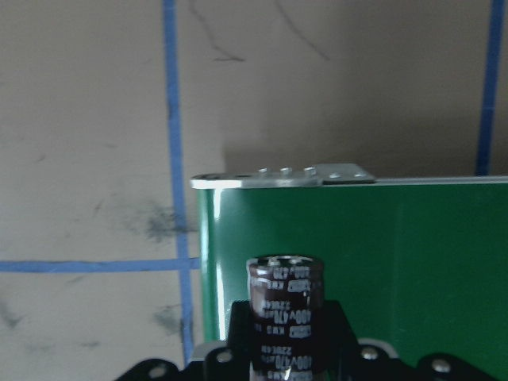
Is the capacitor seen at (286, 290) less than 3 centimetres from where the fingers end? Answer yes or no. no
